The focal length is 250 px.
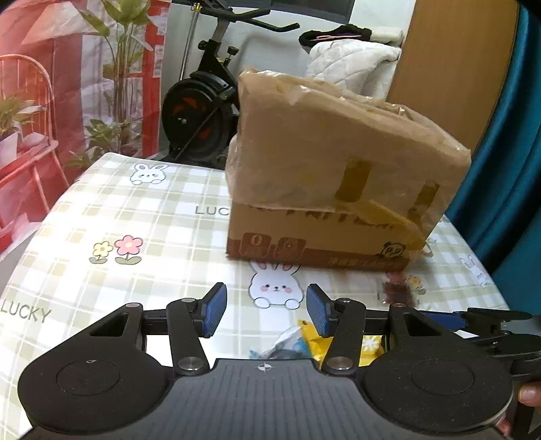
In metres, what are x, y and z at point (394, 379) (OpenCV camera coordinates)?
(0.032, 0.038, 0.048)

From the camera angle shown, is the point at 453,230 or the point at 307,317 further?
the point at 453,230

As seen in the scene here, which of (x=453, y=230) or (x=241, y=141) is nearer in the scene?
(x=241, y=141)

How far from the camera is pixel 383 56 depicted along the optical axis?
0.64 meters

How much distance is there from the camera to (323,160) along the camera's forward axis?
0.23 m

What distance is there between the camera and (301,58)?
1.08 m

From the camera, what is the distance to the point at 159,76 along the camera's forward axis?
85.6cm

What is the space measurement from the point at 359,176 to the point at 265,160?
98 mm

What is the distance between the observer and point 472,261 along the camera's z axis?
436 millimetres

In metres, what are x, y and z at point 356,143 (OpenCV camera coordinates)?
(0.087, -0.079, 0.218)

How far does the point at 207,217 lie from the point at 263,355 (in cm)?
22.5

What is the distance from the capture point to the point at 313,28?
95.5 cm

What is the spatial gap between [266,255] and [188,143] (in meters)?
1.19

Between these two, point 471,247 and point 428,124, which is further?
point 471,247

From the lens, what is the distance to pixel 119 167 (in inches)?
17.44

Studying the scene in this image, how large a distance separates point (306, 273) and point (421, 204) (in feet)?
0.58

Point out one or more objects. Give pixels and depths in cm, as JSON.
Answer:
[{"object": "cardboard box", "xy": [325, 176], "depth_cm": 24.3}]

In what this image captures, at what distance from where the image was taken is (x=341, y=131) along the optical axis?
8.27 inches
